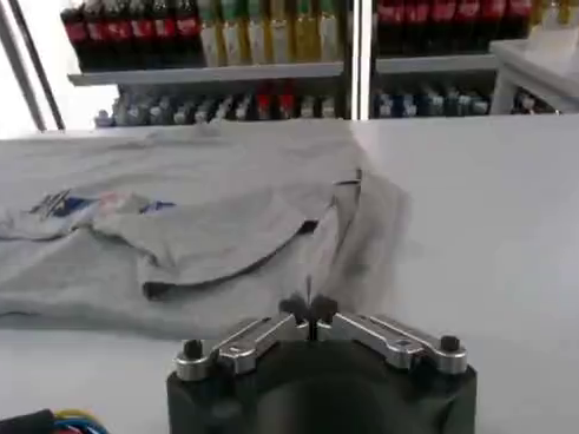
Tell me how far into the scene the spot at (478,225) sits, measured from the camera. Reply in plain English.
It's 302 mm away.

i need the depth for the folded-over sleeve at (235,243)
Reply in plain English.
It's about 276 mm away.

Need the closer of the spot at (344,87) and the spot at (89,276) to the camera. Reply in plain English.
Pretty sure it's the spot at (89,276).

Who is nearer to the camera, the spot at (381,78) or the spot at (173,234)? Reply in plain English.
The spot at (173,234) is nearer the lens.

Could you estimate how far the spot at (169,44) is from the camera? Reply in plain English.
I'd estimate 1227 mm.

